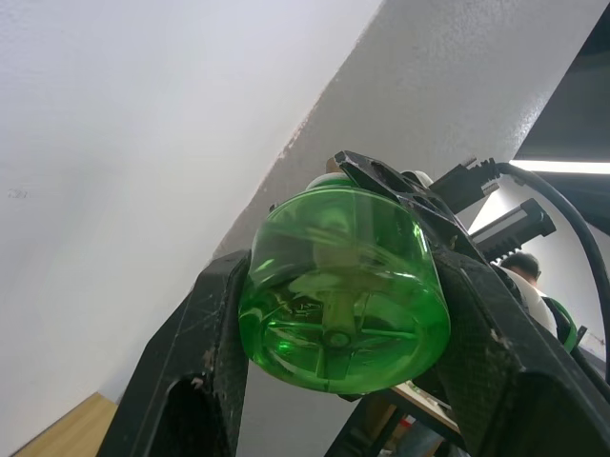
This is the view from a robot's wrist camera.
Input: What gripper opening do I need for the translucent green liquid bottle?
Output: Around 41 mm, I'd say.
